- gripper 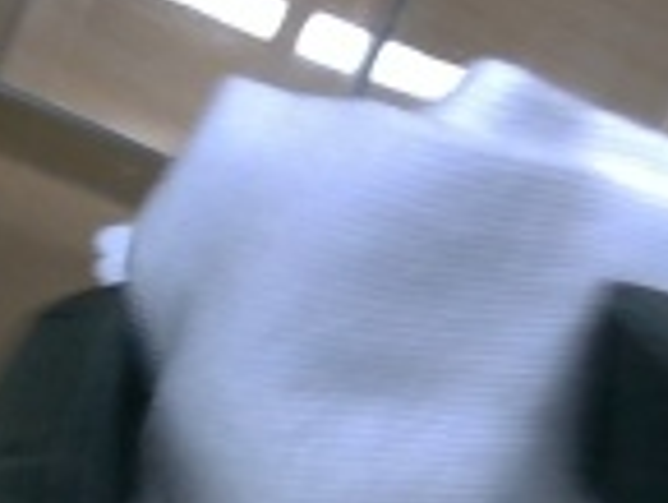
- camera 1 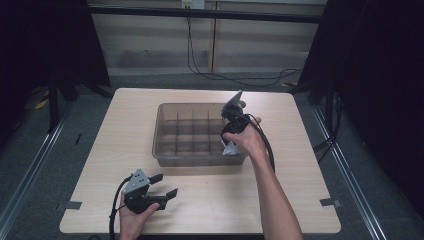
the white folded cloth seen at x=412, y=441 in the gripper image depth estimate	92 millimeters.
